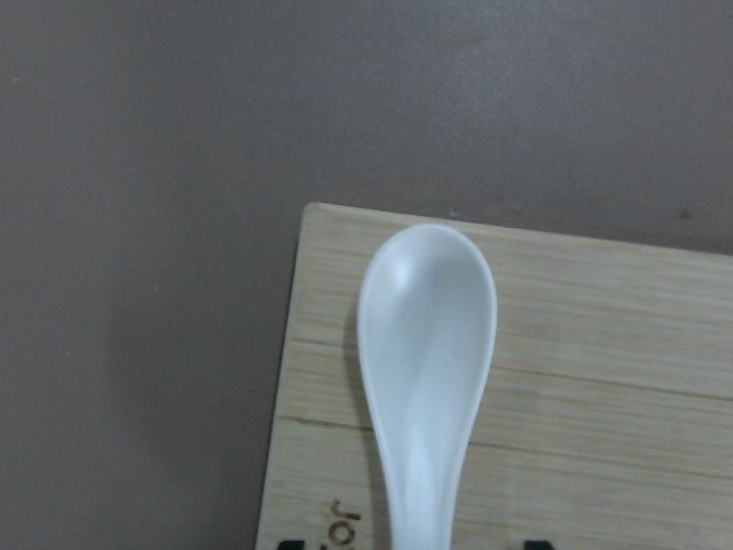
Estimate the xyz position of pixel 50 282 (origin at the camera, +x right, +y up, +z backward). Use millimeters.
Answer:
(-103, -3, -172)

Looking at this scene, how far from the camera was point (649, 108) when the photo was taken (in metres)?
0.174

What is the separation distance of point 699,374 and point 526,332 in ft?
0.168

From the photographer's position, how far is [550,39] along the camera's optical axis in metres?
0.175

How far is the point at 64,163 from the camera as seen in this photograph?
0.174m

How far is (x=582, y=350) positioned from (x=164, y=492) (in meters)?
0.137

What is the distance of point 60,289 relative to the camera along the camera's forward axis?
172mm

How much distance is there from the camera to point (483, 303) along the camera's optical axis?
0.487 ft

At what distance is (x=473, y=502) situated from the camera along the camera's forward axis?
15.1 centimetres

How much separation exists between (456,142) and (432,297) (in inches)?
2.20

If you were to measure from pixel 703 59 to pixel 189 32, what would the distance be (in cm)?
17.1

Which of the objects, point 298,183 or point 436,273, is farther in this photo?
point 298,183

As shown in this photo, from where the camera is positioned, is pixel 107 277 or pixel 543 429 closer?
pixel 543 429

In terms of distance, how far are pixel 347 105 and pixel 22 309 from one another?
12.5 cm

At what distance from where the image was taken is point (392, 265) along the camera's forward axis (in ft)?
0.495

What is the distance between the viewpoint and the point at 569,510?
15.1 centimetres

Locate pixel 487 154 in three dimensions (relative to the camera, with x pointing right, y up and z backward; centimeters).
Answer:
(3.9, 3.9, -17.3)

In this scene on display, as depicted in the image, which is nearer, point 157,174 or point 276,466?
point 276,466

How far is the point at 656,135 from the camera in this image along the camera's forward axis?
17.3 cm

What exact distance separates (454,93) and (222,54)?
78mm

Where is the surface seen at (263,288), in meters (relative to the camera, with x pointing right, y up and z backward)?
(-0.034, -0.005, -0.172)
